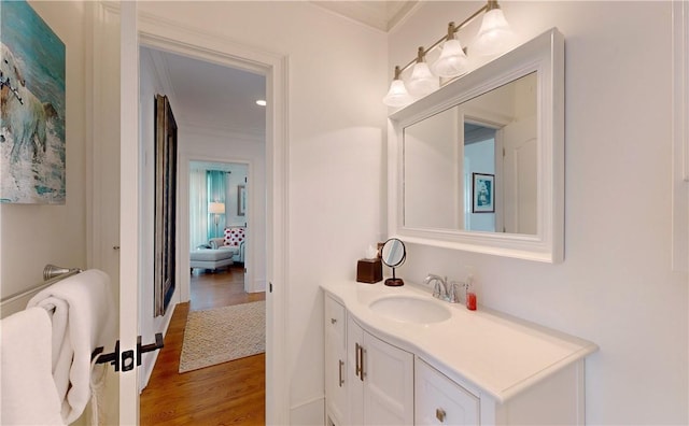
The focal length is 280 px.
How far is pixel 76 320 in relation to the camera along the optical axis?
0.75 meters

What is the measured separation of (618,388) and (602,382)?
0.13ft

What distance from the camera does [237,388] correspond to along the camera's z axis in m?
2.03

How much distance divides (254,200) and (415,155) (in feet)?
10.9

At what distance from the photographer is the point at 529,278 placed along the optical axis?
3.65 ft

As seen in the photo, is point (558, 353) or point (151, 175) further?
point (151, 175)

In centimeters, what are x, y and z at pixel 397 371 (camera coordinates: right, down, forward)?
(20, 59, 102)

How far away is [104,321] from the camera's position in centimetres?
96

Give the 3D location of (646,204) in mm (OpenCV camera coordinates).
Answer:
(894, -24, 822)

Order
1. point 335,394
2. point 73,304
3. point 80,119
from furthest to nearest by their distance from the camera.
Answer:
point 335,394 → point 80,119 → point 73,304

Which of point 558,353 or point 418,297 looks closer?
point 558,353

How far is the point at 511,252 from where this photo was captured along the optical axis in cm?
113

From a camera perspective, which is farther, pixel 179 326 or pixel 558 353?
pixel 179 326

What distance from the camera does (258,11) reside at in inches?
59.6

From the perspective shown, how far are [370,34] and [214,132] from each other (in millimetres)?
3114

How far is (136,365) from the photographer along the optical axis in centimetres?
75

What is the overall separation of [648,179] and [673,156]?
0.11 metres

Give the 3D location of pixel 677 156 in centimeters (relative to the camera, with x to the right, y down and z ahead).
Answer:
(86, -15, 72)

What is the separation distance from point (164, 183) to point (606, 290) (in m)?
3.30

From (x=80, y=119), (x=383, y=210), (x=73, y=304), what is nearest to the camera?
(x=73, y=304)

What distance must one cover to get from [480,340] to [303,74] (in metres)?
1.58

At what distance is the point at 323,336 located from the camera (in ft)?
5.51

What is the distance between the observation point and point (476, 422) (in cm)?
75
